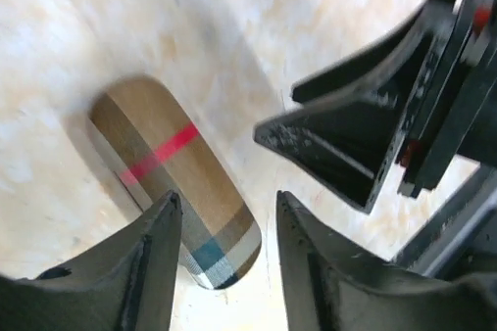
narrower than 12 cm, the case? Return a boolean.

True

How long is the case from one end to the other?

15.2 cm.

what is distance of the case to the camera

23.3 cm.

